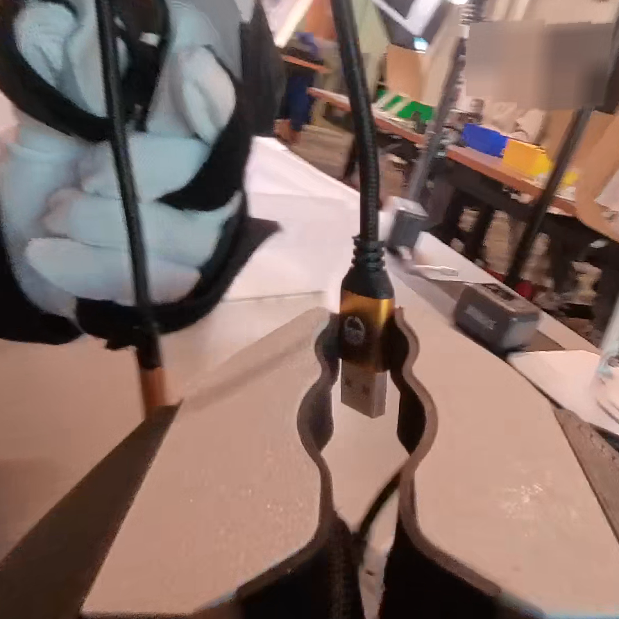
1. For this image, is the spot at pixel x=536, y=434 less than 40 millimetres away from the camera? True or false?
false
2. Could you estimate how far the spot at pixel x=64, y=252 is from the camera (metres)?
approx. 0.199 metres
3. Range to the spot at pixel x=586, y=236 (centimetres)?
approx. 182.9 centimetres
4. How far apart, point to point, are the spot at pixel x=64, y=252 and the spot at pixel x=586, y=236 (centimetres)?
approx. 194.0 centimetres
